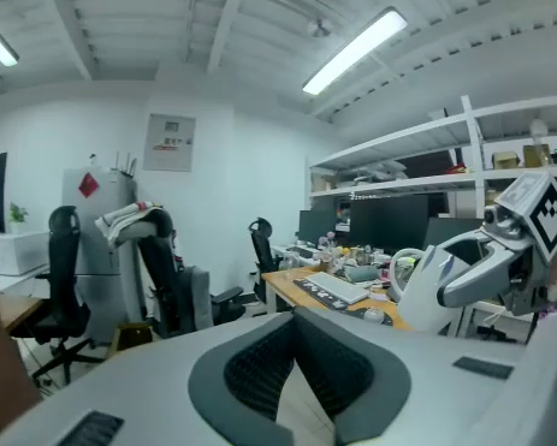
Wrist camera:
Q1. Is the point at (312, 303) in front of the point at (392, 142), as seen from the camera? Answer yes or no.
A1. yes

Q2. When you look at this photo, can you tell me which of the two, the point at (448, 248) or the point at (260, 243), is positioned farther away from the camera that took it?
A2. the point at (260, 243)

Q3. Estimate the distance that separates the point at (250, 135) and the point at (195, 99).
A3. 0.75 m

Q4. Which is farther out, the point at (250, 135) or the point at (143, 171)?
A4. the point at (250, 135)

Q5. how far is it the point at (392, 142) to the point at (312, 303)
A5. 1.55 m

